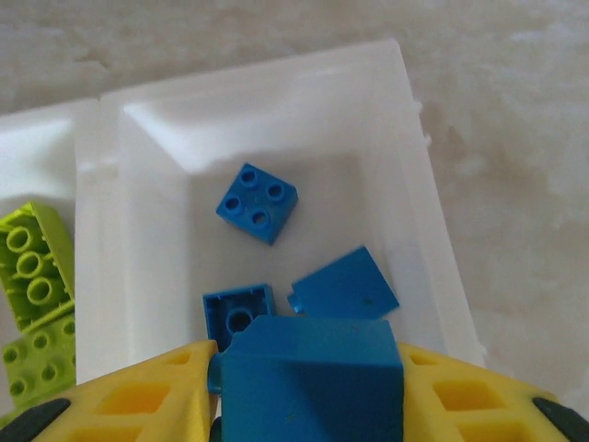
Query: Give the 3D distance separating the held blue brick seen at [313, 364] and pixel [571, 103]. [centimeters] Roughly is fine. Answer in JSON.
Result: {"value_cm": 23}
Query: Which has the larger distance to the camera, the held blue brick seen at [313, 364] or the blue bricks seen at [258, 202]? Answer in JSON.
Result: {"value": "blue bricks"}
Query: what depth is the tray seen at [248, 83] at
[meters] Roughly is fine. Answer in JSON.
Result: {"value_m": 0.14}
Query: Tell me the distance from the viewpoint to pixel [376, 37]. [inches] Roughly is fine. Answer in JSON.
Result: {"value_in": 9}
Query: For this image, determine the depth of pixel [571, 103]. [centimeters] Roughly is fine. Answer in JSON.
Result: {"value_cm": 21}
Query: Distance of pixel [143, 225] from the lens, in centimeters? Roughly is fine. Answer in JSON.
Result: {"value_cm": 14}
